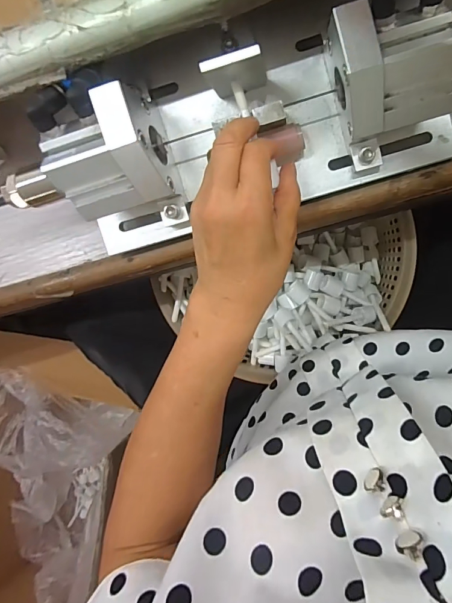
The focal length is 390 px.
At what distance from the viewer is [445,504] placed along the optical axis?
0.159m

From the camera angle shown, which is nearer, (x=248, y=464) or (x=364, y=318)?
(x=248, y=464)

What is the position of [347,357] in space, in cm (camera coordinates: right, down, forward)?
(9.8, 4.2, 31.3)

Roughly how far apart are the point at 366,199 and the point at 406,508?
19.6 cm

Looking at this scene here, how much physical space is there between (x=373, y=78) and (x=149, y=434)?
0.263 metres

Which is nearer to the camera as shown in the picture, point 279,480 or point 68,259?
point 279,480

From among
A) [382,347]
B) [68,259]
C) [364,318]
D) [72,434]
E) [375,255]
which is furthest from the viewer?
[72,434]

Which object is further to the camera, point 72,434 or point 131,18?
point 72,434

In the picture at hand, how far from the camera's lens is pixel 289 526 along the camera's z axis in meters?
0.201

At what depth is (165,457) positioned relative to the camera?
272mm

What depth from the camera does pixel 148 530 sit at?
0.888ft

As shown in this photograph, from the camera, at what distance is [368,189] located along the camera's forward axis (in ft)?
0.900

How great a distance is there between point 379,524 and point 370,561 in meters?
0.019

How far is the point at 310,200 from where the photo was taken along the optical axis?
283mm

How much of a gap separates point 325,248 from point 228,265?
0.932 ft

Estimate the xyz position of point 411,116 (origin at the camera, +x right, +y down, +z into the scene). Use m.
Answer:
(0.119, -0.119, 0.223)

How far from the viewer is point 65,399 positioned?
74.5cm

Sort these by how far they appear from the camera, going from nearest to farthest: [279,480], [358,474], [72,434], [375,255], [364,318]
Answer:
[358,474] → [279,480] → [364,318] → [375,255] → [72,434]

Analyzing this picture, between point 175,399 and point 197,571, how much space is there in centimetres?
9.0

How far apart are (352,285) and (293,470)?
0.274 metres

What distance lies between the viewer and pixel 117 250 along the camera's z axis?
315 millimetres

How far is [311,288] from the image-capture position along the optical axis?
0.443m

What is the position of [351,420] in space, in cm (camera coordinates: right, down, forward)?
(6.9, 6.1, 21.7)
